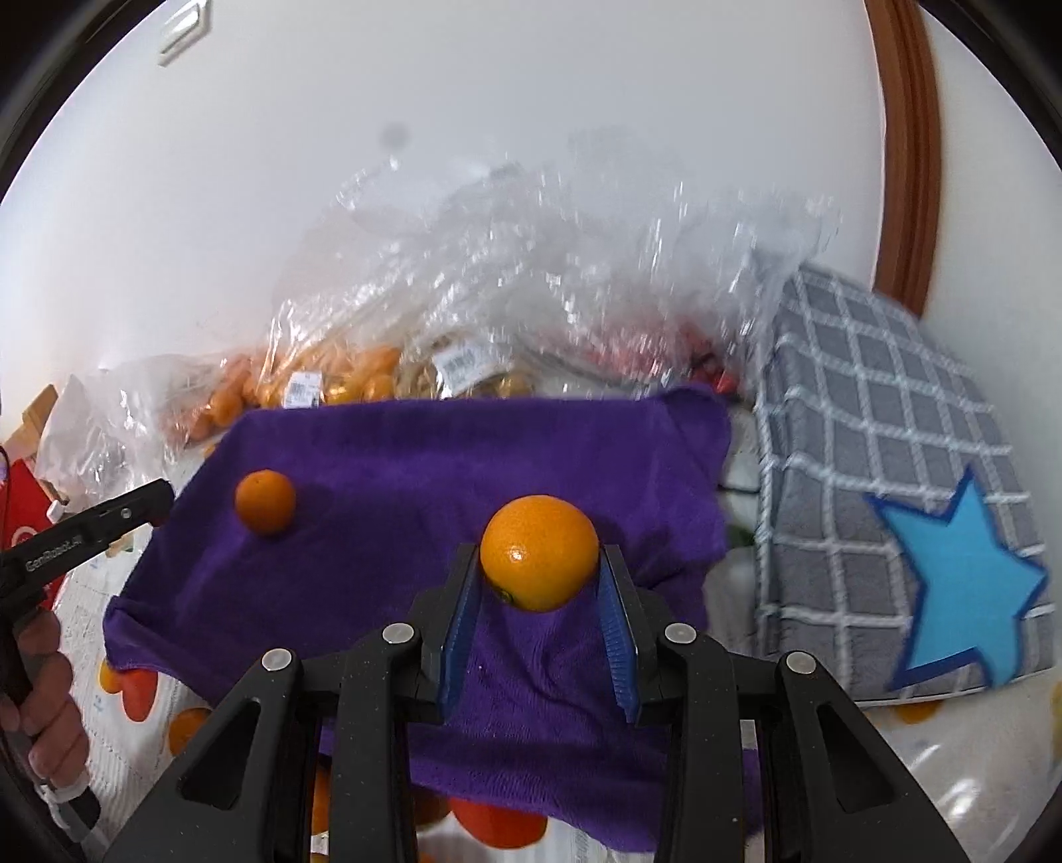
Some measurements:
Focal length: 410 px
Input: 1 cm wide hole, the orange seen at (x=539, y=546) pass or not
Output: No
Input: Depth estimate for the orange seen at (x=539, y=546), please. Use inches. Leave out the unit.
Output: 4
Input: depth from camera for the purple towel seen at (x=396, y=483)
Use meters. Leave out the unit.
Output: 0.25
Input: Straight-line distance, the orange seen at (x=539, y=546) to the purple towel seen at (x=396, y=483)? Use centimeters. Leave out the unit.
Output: 17
